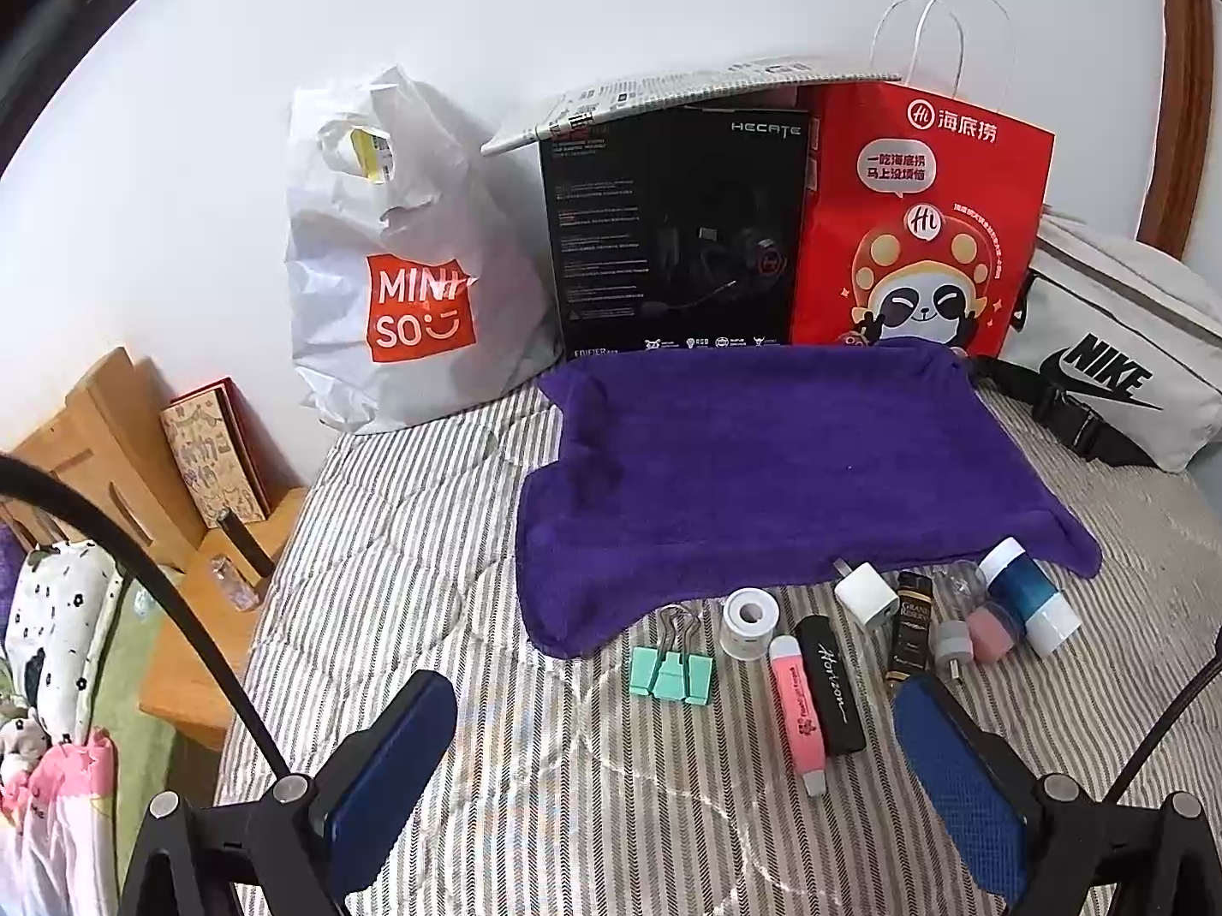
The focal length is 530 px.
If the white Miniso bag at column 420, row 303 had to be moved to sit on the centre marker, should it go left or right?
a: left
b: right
b
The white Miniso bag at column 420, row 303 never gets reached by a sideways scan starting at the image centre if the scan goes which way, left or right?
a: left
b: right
b
